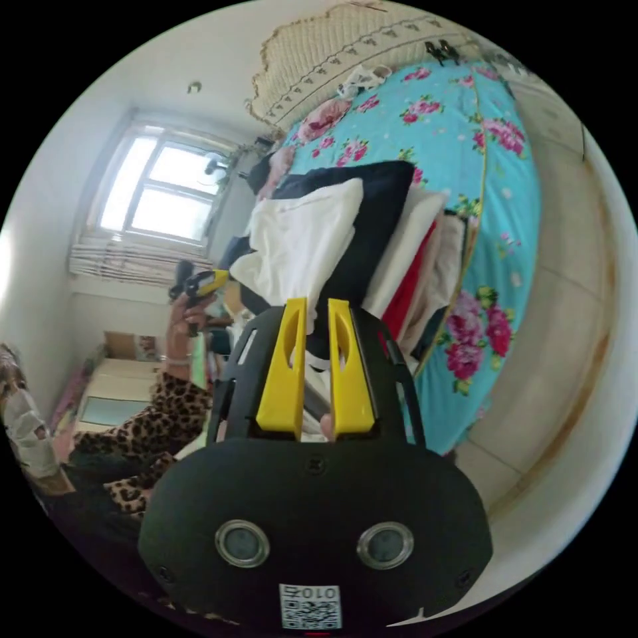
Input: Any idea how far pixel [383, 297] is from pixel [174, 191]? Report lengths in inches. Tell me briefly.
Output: Straight line: 119 inches.
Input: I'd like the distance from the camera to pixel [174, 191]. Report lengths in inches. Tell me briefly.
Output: Estimated at 65 inches.
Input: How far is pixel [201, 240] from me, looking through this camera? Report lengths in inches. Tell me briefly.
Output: 85 inches from the camera.
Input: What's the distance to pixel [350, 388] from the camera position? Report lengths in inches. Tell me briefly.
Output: Pixel [350, 388] sits about 3 inches away.
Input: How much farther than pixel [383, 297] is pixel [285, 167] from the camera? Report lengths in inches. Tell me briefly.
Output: Pixel [285, 167] is farther by 35 inches.
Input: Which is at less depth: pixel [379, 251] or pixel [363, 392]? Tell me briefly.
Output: Pixel [363, 392] is the nearer one.
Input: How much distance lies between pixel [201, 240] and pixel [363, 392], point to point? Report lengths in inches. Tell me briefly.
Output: 116 inches
